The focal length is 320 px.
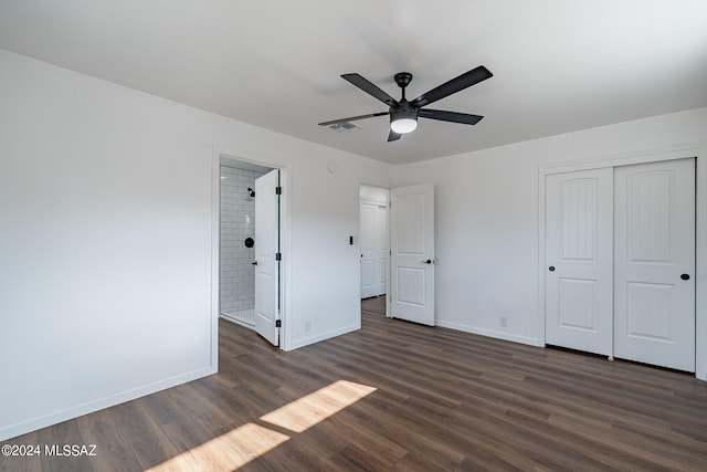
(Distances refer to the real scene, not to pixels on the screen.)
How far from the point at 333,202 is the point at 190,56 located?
2.46m

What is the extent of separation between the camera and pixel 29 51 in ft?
7.07

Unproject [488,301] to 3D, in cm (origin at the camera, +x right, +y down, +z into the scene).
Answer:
(186, 90, 438)

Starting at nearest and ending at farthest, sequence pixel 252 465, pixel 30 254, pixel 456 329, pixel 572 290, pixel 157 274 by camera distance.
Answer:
pixel 252 465
pixel 30 254
pixel 157 274
pixel 572 290
pixel 456 329

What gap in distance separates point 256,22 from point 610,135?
3.79 metres

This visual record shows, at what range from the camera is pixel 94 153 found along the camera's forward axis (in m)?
2.50

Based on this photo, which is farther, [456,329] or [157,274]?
[456,329]

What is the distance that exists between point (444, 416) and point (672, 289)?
283 centimetres

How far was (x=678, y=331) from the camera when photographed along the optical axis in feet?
10.6

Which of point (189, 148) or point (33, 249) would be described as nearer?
point (33, 249)

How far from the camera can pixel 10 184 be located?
2.17 m

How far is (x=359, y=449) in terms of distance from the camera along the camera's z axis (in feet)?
6.70

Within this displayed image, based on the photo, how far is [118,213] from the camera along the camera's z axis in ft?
8.57

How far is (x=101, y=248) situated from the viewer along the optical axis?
2.52 m

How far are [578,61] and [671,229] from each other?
226 centimetres

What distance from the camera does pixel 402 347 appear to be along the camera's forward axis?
3.91 metres

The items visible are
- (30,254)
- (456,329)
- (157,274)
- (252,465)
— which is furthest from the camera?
(456,329)

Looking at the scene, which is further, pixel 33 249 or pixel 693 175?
pixel 693 175

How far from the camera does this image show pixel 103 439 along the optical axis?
2.14 metres

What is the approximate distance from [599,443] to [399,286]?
10.8ft

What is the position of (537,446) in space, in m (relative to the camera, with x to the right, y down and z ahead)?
(1.19, 1.36, 2.06)

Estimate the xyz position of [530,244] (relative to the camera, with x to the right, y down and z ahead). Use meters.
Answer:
(2.26, 0.11, 4.05)

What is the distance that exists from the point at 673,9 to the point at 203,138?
350 cm
